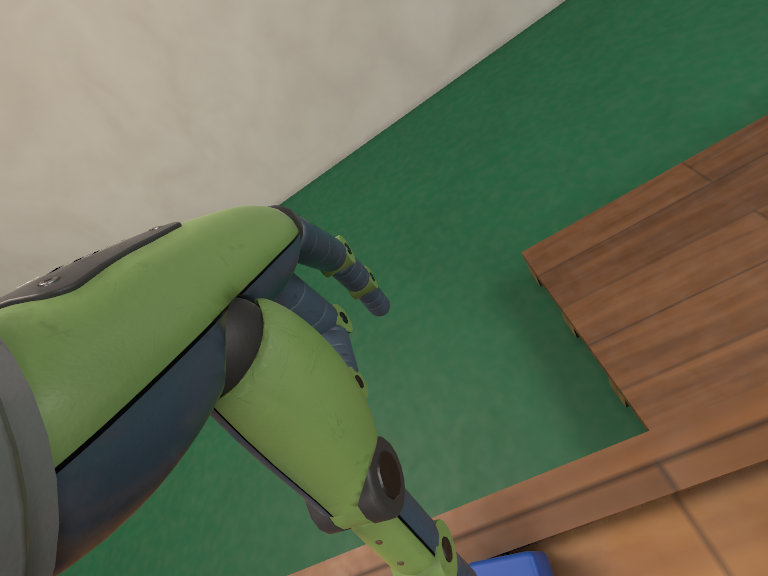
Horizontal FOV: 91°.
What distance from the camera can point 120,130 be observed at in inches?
85.37

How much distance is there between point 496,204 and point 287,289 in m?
1.692

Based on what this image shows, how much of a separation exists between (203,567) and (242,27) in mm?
2523

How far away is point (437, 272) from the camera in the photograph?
1.681 metres

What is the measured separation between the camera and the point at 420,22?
213.1 cm

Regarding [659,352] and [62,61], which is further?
[62,61]

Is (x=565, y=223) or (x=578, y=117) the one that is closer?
(x=565, y=223)

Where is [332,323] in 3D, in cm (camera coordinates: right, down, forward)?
(-2.4, 1.6, 17.2)

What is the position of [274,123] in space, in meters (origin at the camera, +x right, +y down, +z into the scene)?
(-0.679, -1.021, 2.339)

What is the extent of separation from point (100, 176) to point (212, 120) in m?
0.794

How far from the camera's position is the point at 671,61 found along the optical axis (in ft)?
5.282

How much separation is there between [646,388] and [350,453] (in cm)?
110.1

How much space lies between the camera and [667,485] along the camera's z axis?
0.266m

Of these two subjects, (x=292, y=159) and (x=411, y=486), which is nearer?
(x=411, y=486)

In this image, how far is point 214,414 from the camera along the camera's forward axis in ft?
0.260

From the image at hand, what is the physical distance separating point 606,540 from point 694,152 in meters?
1.587

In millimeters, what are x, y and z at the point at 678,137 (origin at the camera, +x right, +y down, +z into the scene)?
(1107, -566, 1417)

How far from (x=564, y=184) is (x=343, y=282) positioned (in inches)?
64.38

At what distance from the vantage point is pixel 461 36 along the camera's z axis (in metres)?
2.233

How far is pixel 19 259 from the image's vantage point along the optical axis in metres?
2.590

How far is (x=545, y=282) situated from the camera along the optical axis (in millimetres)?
1222

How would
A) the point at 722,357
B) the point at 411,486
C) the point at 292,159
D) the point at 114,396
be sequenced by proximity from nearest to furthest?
the point at 114,396, the point at 722,357, the point at 411,486, the point at 292,159

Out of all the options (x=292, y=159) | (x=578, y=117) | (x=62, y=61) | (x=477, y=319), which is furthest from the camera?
(x=292, y=159)
